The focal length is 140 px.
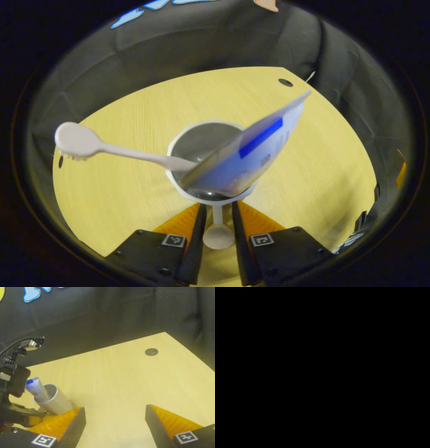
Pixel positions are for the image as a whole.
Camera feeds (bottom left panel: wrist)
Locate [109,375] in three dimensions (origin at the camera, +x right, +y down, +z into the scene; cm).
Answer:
(0.5, 3.1, 44.5)

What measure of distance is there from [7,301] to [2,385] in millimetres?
620

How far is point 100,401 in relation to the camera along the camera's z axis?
1.170 feet

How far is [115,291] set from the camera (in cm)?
48.7

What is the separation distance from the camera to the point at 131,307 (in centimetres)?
54.2

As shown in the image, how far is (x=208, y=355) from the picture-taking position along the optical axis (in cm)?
53.7

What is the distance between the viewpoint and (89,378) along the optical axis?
45.7cm

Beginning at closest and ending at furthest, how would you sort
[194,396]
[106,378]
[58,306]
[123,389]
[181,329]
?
[194,396] → [123,389] → [106,378] → [58,306] → [181,329]

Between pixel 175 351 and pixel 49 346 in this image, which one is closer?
pixel 175 351

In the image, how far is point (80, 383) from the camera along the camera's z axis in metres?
0.44

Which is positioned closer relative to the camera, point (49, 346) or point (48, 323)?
point (48, 323)

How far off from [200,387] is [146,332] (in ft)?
1.41

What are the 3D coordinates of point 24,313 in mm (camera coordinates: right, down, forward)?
(-439, -298, 538)

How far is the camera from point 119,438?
0.825ft

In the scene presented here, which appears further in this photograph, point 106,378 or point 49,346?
point 49,346

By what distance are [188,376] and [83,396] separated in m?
0.32

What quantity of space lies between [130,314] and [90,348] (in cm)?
28.2

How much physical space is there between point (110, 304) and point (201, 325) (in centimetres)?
48.1

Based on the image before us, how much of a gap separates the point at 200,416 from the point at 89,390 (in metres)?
0.33

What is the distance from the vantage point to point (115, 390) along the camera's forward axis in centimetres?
38.1

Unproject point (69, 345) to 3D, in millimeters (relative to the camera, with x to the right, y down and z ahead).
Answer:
(-200, -127, 657)

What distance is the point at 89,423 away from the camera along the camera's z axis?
30.3cm

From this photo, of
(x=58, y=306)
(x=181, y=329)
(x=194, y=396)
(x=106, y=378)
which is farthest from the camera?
(x=181, y=329)
